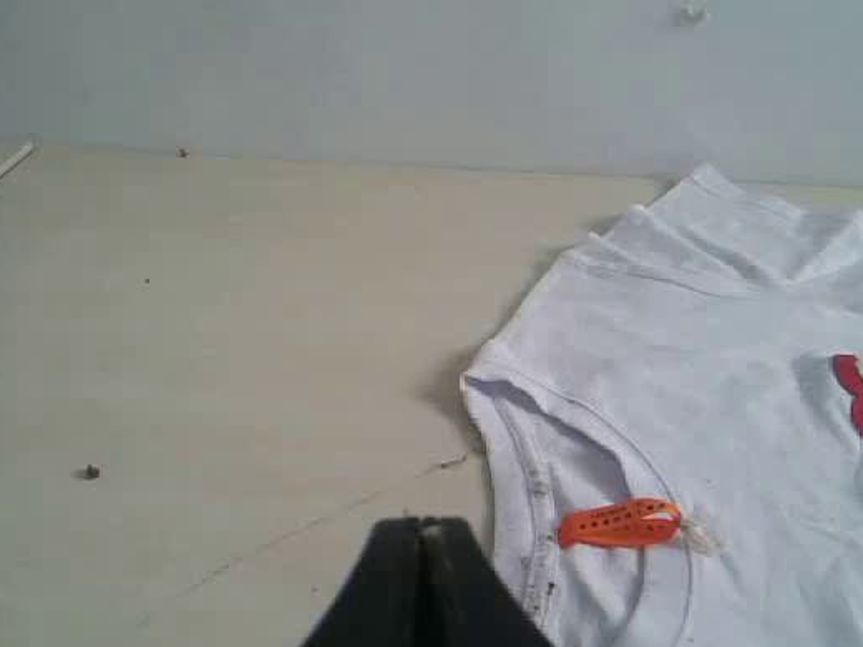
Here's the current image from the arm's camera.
Would the centre of the photo get closer to the white T-shirt at <671, 369> if the white T-shirt at <671, 369> were nudged slightly leftward?
(A) no
(B) yes
Answer: (B)
If you cut the picture in two and binned the half with the part of the white T-shirt at <671, 369>, which half, right or left, did you bin?
(A) right
(B) left
Answer: (A)
